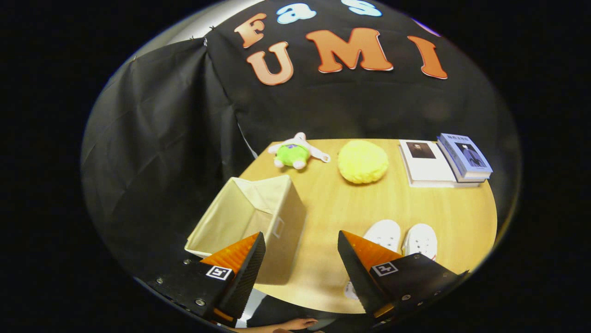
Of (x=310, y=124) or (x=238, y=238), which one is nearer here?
(x=238, y=238)

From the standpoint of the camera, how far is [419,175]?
366mm

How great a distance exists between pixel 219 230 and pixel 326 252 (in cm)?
27.6

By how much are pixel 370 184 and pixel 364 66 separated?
0.602 metres

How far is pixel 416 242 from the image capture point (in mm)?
224

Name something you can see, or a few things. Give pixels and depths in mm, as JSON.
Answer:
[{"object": "wooden table", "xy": [341, 212], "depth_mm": 406}, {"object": "storage box", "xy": [251, 219], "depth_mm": 450}, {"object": "small plush toy", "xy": [295, 153], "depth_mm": 576}, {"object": "fluffy yellow cushion", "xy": [363, 162], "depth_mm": 409}]

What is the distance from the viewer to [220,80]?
791mm

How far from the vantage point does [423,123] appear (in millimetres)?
524

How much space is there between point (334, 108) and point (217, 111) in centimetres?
79.1

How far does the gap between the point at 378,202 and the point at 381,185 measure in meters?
0.076

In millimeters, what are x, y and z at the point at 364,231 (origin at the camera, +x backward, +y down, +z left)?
(-337, 174, -165)

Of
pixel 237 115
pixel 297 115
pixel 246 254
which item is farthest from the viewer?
pixel 237 115

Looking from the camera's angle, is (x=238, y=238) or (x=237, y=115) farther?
(x=237, y=115)

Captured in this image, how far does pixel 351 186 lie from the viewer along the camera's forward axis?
47.2cm

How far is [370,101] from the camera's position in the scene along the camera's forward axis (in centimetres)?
59.9

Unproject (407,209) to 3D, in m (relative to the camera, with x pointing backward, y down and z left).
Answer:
(-0.334, 0.117, -0.301)

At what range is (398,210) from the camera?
0.344 m

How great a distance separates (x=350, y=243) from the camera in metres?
0.108
